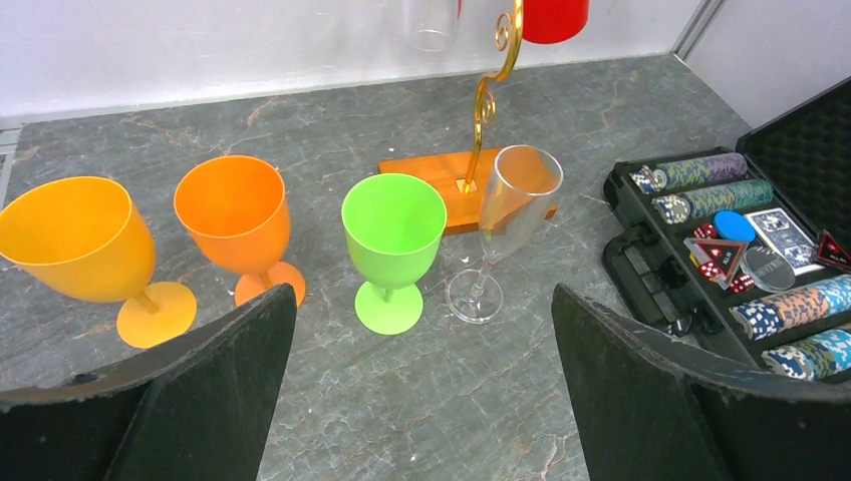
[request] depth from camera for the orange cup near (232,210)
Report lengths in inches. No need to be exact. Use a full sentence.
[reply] The distance between the lens and the orange cup near (232,210) is 15 inches.
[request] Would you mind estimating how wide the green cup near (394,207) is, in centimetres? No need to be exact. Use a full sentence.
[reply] For the green cup near (394,207), the width is 7 centimetres.
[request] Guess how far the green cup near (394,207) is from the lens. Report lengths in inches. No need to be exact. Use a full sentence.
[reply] Looking through the camera, the green cup near (394,207) is about 15 inches away.
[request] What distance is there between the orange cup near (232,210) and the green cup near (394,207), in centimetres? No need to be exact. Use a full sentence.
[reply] Measured point to point, the orange cup near (232,210) and the green cup near (394,207) are 15 centimetres apart.
